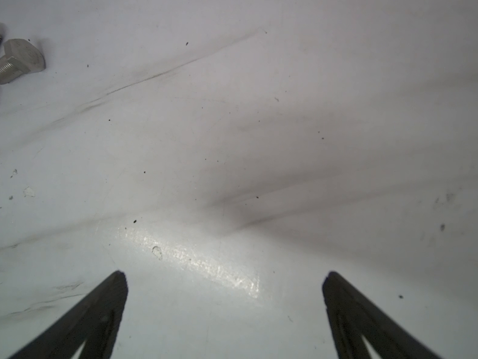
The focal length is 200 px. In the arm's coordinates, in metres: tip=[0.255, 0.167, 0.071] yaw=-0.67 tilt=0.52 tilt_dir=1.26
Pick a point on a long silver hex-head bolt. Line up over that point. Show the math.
Long silver hex-head bolt: pixel (21, 61)
Spot straight below the gripper: (237, 240)
Offset right in the image ≈ -0.175 m
Offset up in the image ≈ 0.133 m
Image right, in the arm's axes = (cos(yaw), sin(yaw)) = (cos(-0.67), sin(-0.67)) = (0.784, -0.621)
Image up, in the arm's axes = (-sin(yaw), cos(yaw)) = (0.621, 0.784)
Move = offset right · image right + offset up · image up = -0.175 · (0.784, -0.621) + 0.133 · (0.621, 0.784) = (-0.055, 0.213) m
Goal = tip + move = (0.255, 0.167) + (-0.055, 0.213) = (0.200, 0.380) m
Length of the move = √((-0.055)² + 0.213²) = 0.220 m
Lined up already (within 0.02 m)? 0.220 ≥ 0.02, so no
